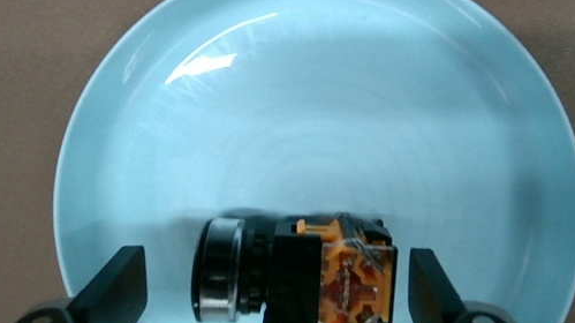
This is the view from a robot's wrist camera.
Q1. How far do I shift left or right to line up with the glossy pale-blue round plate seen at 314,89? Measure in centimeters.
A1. 1.3 centimeters right.

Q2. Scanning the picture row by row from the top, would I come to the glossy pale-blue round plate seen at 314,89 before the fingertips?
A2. Yes.

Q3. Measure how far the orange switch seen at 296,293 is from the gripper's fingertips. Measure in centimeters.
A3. 2.1 centimeters.

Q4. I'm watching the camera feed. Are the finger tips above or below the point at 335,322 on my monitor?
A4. Above.

